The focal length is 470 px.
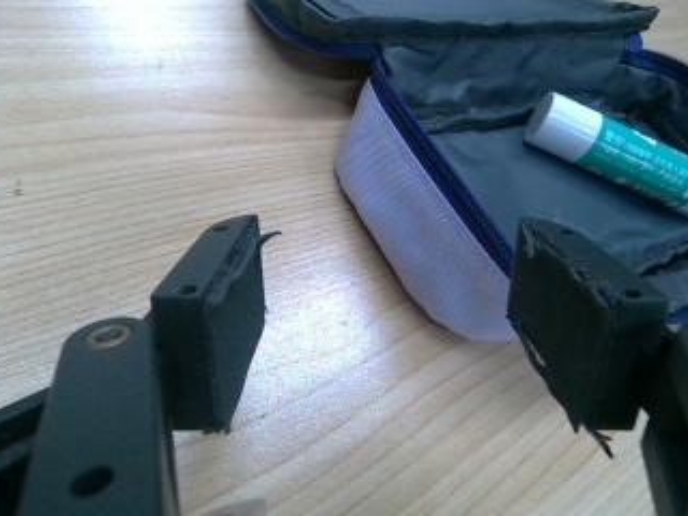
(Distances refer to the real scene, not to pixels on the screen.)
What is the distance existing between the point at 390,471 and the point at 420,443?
0.013 meters

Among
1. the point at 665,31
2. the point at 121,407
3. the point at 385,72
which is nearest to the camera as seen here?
the point at 121,407

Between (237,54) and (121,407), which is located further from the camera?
(237,54)

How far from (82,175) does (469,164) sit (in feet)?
0.492

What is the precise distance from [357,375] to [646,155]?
0.555 feet

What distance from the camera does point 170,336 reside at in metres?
0.076

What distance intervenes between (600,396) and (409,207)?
8.8 cm

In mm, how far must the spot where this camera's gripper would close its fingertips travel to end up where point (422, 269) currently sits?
49

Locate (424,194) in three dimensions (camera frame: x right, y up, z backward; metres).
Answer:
(0.026, 0.020, -0.146)

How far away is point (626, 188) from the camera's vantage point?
0.743 feet

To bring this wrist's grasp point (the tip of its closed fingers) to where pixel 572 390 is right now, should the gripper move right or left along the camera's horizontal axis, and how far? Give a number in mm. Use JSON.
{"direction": "right", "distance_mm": 33}

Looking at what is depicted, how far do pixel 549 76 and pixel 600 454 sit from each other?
18.5cm

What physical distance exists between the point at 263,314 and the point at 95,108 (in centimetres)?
11.9

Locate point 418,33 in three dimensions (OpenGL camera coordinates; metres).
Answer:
(0.032, 0.095, -0.196)

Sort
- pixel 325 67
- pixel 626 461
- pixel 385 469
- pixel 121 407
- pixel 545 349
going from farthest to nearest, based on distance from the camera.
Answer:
1. pixel 325 67
2. pixel 626 461
3. pixel 385 469
4. pixel 545 349
5. pixel 121 407

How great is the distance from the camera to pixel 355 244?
0.569 ft

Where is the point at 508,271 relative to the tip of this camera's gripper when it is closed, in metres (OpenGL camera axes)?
(0.037, -0.008, -0.018)

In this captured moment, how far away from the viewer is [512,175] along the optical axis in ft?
0.689

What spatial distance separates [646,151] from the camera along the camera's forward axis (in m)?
0.208

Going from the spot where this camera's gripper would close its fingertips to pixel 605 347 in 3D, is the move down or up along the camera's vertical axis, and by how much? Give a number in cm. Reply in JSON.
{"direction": "down", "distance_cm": 1.9}

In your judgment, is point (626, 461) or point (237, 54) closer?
point (626, 461)

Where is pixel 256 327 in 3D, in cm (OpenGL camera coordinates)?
(-1.9, -1.5, -10.1)

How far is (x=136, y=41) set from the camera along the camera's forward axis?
197 mm

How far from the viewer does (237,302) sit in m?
0.086

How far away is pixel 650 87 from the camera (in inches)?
10.20

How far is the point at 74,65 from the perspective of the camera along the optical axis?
0.182m

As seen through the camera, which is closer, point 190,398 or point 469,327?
point 190,398
